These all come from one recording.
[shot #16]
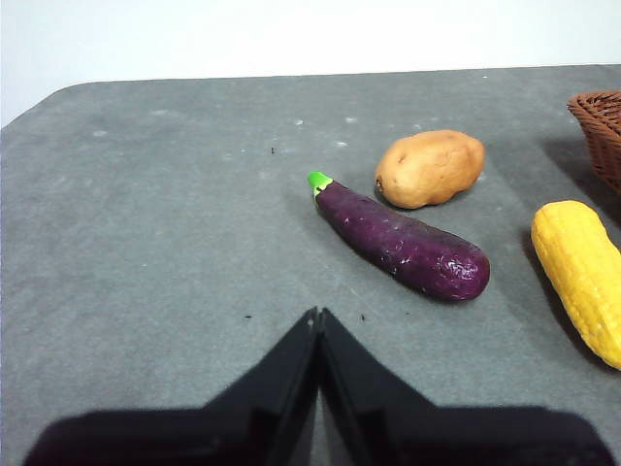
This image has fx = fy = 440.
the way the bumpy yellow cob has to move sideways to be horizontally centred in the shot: left.
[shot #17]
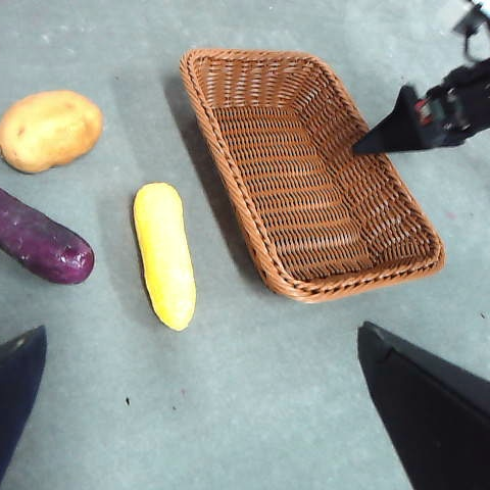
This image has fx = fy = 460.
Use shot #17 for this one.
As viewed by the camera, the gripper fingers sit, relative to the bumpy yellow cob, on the right.
